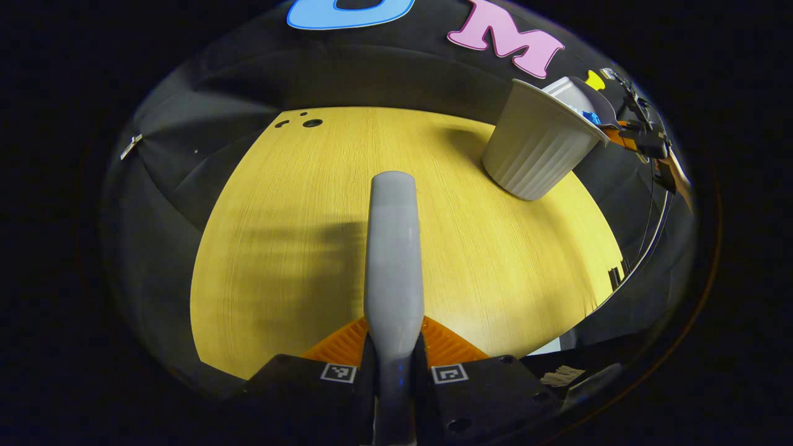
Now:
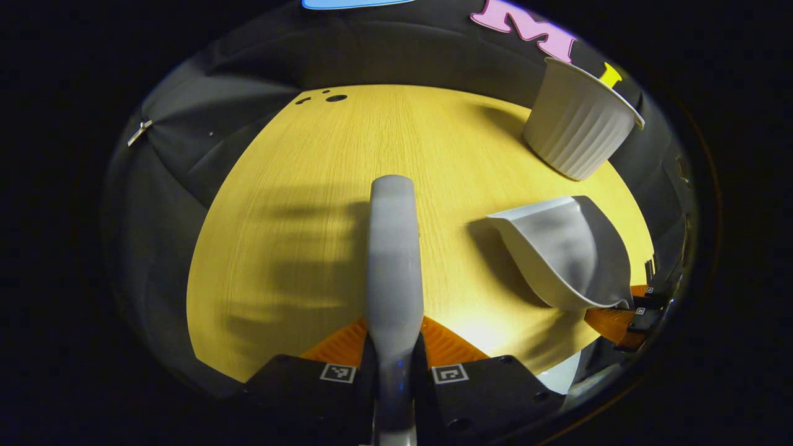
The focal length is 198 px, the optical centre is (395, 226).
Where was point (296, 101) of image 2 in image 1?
[276, 124]
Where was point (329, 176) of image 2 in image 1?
[307, 202]
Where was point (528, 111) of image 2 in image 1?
[491, 133]
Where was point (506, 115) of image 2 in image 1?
[471, 137]
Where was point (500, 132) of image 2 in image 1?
[460, 157]
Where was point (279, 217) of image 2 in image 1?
[268, 236]
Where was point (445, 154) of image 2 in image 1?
hidden
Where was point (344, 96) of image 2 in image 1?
[320, 121]
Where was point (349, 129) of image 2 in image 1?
[324, 156]
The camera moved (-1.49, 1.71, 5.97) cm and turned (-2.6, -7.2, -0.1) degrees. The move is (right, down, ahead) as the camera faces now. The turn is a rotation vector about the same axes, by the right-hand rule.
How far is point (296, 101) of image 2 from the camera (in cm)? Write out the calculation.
Match in image 1: (276, 124)
Lens distortion: too large to triangulate
Depth by eye ≈ 39.1 cm
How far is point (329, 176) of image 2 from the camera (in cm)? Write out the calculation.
Match in image 1: (307, 202)
Lens distortion: too large to triangulate
Depth by eye ≈ 24.0 cm
